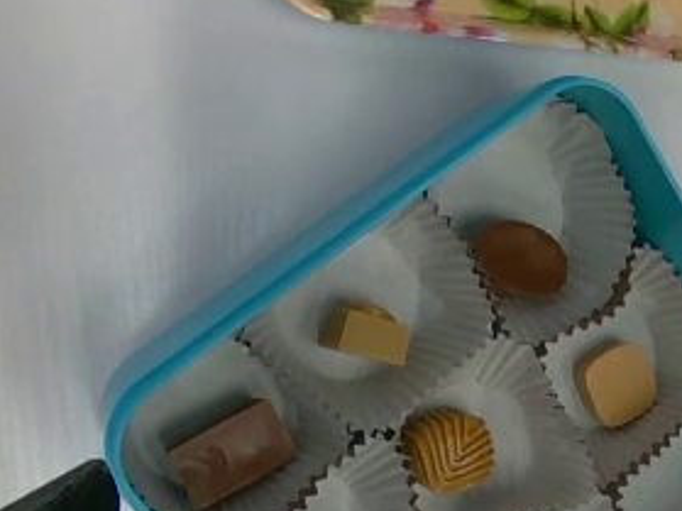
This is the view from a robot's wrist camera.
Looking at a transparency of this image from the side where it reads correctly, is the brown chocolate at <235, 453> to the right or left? Left
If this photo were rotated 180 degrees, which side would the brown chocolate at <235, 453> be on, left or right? Right
